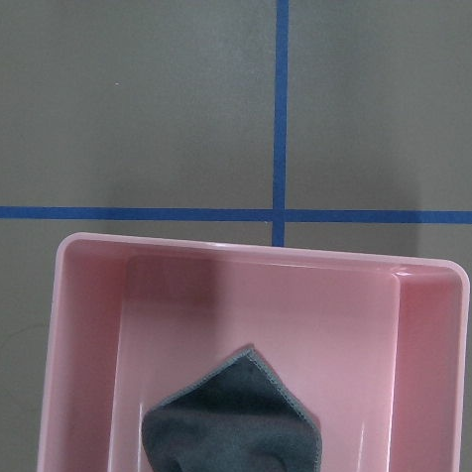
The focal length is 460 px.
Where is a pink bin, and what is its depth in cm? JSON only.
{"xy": [426, 348], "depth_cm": 31.4}
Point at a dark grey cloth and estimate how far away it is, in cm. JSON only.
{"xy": [230, 426], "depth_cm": 34.2}
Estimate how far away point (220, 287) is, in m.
0.374
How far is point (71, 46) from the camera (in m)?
0.389
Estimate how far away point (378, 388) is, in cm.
36.5
